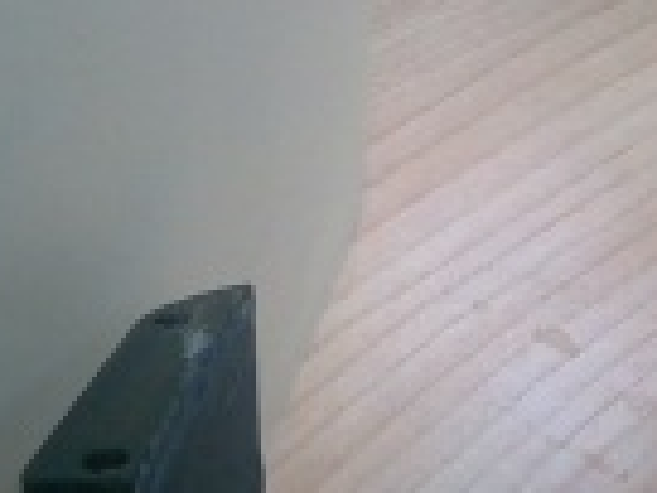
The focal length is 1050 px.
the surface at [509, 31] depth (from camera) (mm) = 215
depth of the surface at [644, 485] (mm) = 144
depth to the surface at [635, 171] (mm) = 187
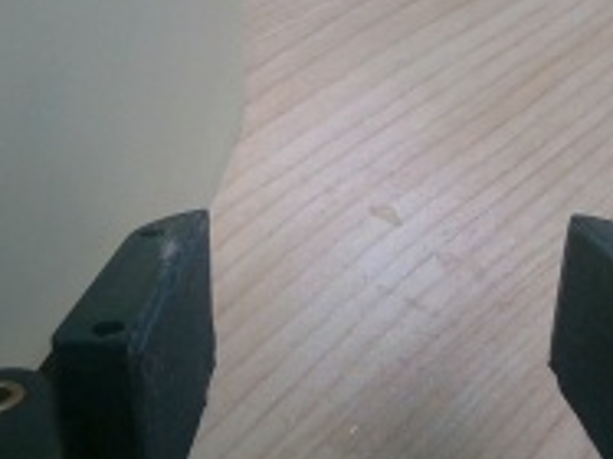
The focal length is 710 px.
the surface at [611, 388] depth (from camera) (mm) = 87
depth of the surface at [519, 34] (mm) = 186
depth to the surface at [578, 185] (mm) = 156
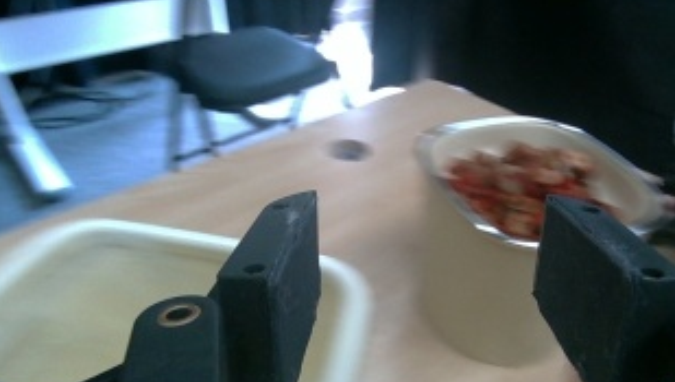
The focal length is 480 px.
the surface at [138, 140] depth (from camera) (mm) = 1769
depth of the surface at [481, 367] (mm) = 331
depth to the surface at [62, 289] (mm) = 235
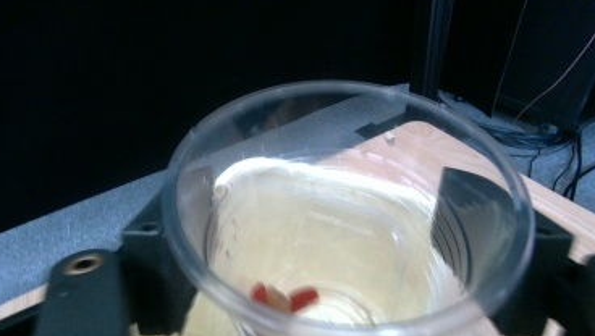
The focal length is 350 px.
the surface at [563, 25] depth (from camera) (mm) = 1063
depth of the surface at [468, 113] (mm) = 1512
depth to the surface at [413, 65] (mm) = 1408
